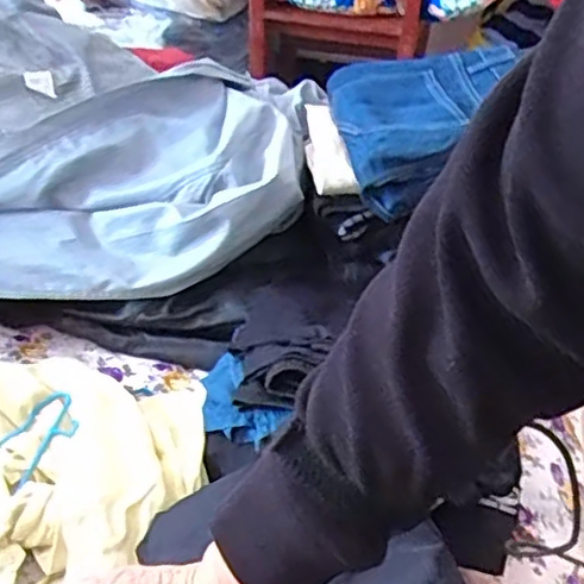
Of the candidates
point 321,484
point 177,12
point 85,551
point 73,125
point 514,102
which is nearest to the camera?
point 514,102

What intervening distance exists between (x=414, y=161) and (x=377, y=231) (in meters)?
0.108

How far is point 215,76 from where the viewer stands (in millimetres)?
1083

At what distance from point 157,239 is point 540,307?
689 mm

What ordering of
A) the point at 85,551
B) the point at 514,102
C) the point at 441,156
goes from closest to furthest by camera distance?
1. the point at 514,102
2. the point at 85,551
3. the point at 441,156

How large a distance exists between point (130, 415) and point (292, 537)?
47.4cm

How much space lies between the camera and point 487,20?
6.360 feet

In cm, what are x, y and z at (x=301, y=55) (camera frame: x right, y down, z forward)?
(2.4, -64.5, 207.4)

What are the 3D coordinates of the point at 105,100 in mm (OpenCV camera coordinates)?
(-253, -259, 1010)

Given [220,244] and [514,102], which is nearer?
[514,102]

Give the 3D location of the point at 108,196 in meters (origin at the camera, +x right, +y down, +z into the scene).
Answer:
(-0.239, -0.124, 0.968)

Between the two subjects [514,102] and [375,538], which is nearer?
[514,102]

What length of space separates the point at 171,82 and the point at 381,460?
785 mm

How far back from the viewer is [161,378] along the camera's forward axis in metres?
0.927

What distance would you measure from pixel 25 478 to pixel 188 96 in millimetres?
565

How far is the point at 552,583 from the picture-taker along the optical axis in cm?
74.9

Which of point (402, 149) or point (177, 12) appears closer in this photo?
point (402, 149)

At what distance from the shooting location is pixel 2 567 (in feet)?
2.294

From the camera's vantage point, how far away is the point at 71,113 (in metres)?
1.000

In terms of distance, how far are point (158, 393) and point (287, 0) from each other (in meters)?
1.108

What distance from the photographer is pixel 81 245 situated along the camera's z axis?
3.098 ft

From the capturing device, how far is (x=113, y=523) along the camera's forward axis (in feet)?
2.343

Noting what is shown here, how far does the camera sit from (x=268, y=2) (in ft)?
5.477
